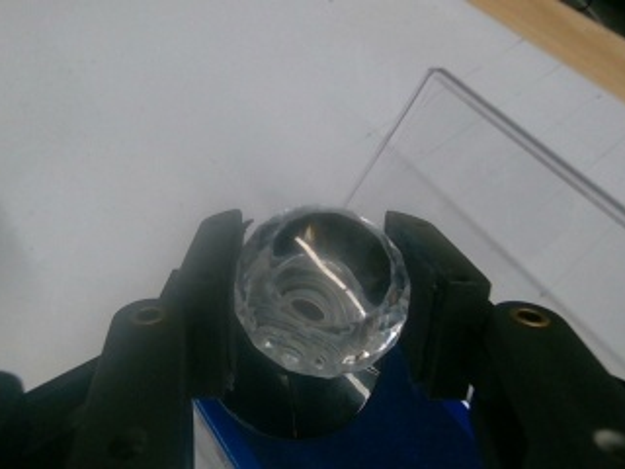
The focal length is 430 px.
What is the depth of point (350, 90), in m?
0.259
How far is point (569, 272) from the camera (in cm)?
20.3
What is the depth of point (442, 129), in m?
0.247
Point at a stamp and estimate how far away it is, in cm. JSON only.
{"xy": [319, 288], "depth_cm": 8.4}
